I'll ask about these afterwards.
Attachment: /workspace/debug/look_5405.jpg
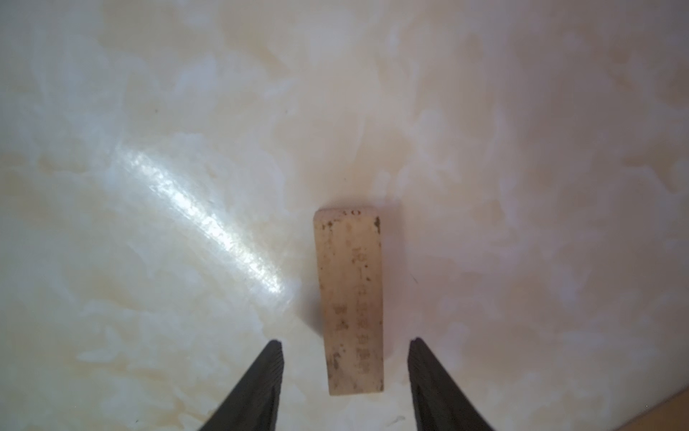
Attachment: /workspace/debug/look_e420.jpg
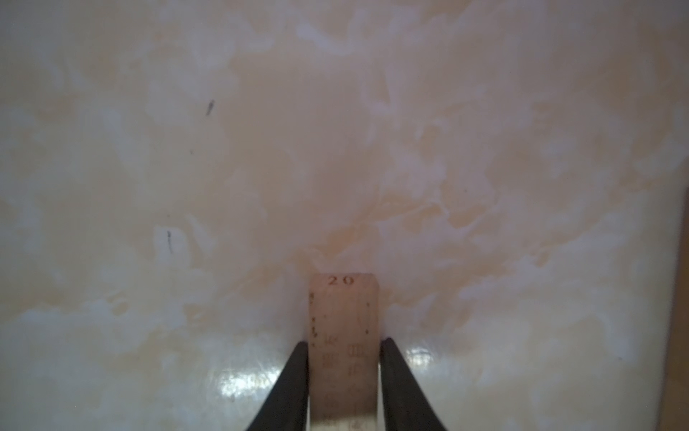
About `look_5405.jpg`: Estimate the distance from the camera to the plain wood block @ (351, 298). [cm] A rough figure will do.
9 cm
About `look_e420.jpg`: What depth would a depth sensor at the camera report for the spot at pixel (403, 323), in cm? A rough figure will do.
10 cm
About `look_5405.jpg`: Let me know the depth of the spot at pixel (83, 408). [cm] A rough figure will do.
13 cm
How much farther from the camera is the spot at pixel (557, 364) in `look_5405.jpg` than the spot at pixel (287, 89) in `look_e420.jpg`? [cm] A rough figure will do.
4 cm
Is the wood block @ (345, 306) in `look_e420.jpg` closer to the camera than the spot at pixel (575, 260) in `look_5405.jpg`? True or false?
True
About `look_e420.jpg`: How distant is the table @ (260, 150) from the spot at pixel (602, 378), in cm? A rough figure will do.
17 cm
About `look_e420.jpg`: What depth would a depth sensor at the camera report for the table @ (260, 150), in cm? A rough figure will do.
9 cm
